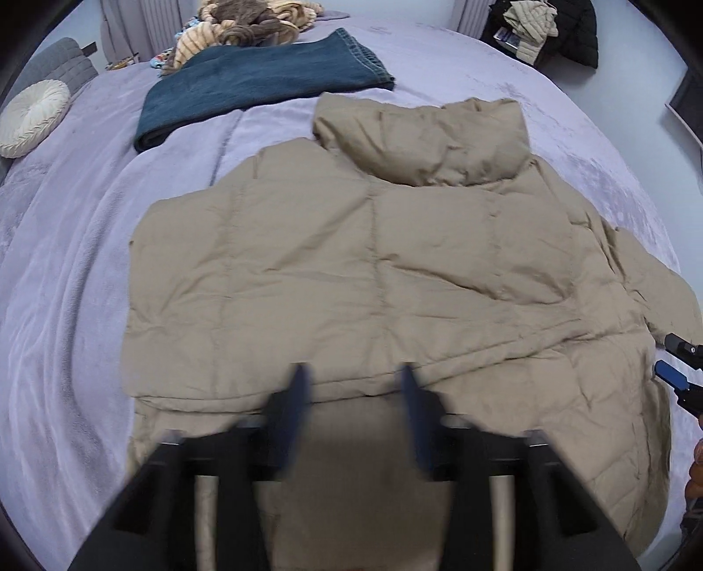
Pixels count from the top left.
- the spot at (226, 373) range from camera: 138 millimeters
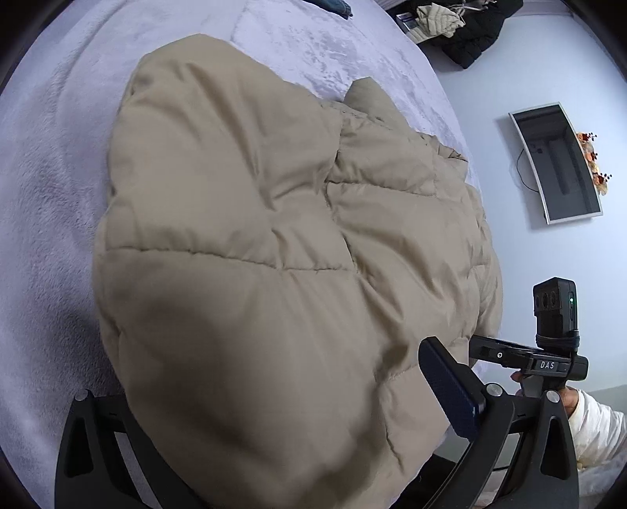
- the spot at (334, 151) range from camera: 114 millimeters
